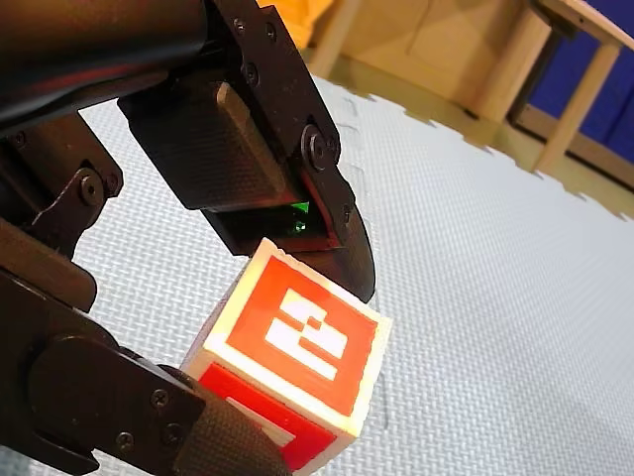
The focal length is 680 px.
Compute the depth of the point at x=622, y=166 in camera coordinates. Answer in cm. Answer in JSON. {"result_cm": 240.6}
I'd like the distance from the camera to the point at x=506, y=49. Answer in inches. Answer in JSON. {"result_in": 85.7}
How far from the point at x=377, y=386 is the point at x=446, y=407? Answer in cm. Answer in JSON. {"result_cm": 3.3}
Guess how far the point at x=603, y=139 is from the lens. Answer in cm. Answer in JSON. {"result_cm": 238.2}
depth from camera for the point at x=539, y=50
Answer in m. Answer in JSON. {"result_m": 2.175}
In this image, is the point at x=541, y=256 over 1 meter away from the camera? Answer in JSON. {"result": false}
